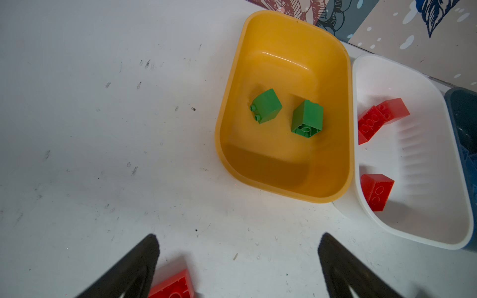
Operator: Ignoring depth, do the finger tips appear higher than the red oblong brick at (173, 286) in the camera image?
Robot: yes
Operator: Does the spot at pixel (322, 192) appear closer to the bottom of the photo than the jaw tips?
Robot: no
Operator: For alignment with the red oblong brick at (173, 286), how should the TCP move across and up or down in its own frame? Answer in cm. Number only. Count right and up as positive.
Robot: (-6.2, -10.2)
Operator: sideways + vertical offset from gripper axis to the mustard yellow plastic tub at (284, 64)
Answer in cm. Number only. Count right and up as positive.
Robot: (8.8, 7.5)
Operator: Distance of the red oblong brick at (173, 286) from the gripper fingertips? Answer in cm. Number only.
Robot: 12.3
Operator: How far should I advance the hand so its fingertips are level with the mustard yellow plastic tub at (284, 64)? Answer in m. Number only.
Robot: 0.268
